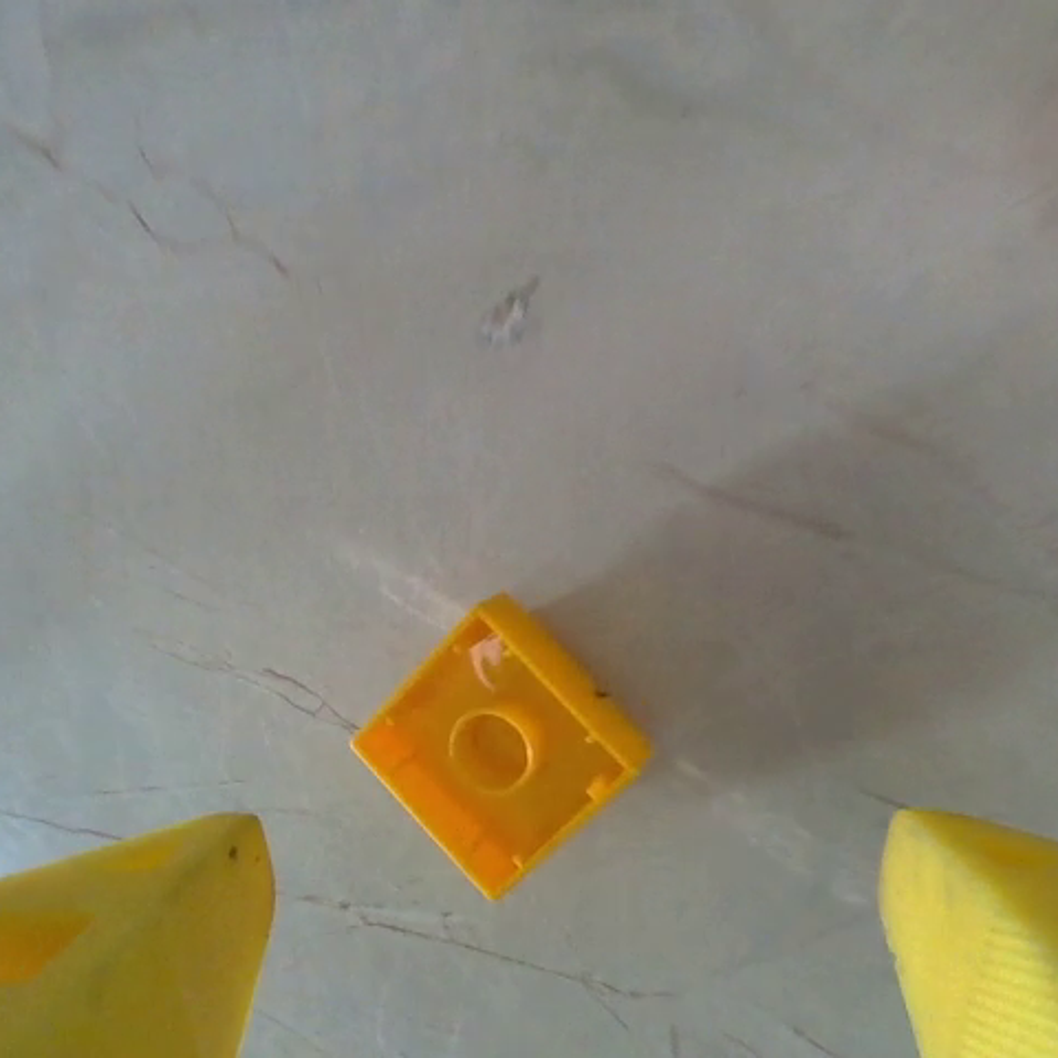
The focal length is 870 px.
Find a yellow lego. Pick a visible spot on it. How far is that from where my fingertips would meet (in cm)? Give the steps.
Where the fingertips would meet: pixel (574, 858), depth ≈ 9.3 cm
Yellow lego: pixel (499, 743), depth ≈ 12.7 cm
Forward = object depth - fingertip depth = 12.7 - 9.3 = 3.4 cm
Right of the fingertips ≈ -1.0 cm
Down from the fingertips ≈ -0.4 cm
Straight-line distance = √(forward² + right² + down²) = √(3.4² + (-1.0)² + (-0.4)²) = 3.6 cm
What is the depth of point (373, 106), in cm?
12.8
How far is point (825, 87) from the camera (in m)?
0.11
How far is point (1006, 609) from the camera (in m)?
0.11
